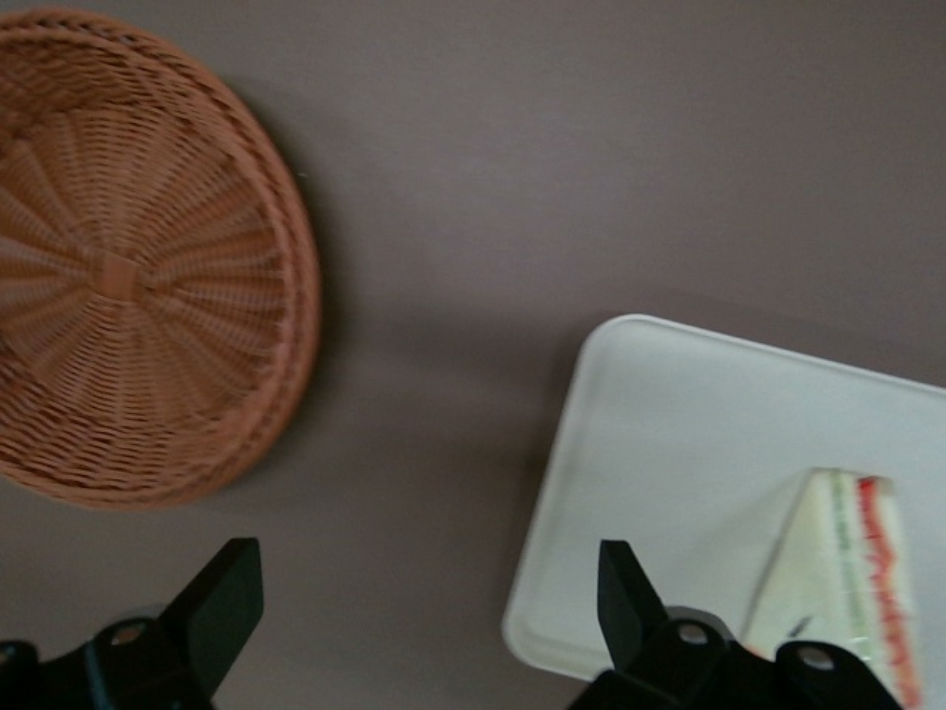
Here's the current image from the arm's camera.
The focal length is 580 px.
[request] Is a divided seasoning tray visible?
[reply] no
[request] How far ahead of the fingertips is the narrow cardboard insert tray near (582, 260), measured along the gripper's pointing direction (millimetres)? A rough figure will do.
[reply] no narrow cardboard insert tray in this image
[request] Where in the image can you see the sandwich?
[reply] (835, 579)
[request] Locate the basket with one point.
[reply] (135, 266)
